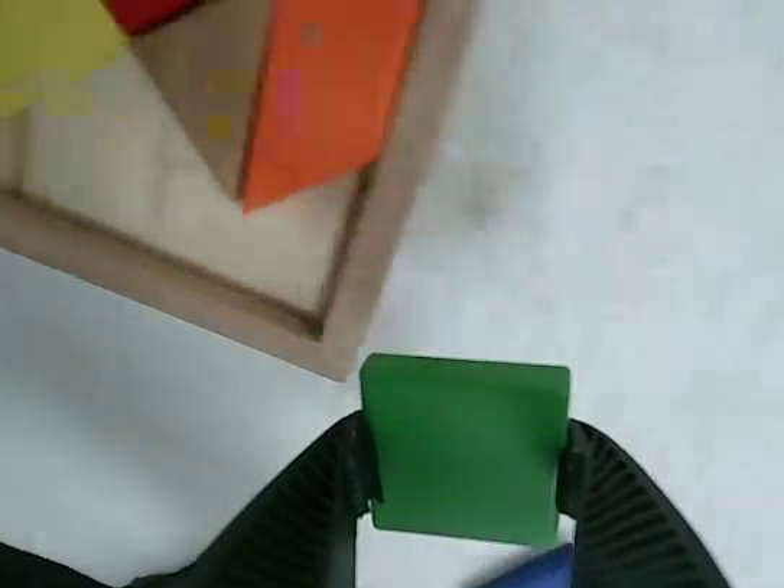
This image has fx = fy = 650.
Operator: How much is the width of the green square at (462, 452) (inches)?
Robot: 1.4 in
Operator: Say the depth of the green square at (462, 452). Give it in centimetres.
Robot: 12.4 cm
